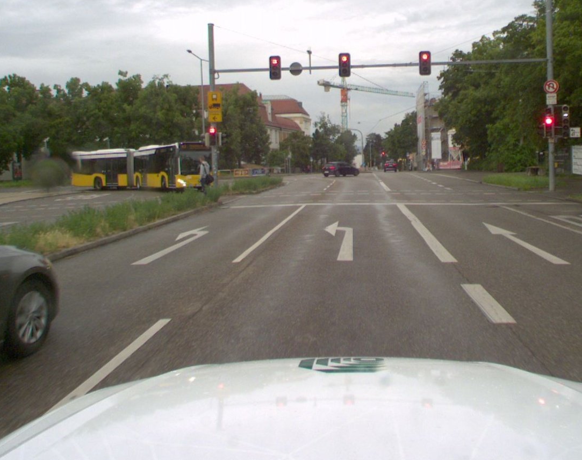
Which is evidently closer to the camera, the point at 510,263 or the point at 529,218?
the point at 510,263

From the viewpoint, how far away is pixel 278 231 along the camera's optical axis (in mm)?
11250

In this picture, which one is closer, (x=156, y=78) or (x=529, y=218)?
(x=529, y=218)

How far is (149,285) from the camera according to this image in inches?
277

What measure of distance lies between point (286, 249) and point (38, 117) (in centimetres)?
7186

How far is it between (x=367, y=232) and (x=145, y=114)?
60.6 m

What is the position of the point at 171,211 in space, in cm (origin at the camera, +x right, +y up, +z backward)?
(-346, 57, -1589)

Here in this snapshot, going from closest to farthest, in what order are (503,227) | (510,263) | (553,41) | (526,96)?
(510,263), (503,227), (553,41), (526,96)

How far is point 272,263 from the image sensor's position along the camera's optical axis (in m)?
8.03

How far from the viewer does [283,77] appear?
2277 cm

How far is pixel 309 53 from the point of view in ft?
73.8

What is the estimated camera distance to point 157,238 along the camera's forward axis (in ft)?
37.8

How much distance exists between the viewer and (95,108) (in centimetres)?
6837

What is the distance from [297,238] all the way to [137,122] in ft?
211

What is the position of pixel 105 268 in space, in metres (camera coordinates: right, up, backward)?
(-2.81, -0.54, -8.41)

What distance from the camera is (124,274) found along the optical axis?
7700 millimetres

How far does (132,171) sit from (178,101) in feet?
133

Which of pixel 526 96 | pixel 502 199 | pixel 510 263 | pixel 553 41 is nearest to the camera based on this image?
pixel 510 263

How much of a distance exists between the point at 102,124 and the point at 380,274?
228 feet

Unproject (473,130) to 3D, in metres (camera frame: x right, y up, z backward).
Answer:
(19.27, 10.24, -52.56)

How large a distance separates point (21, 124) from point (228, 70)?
2180 inches

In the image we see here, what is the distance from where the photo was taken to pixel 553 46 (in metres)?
22.2
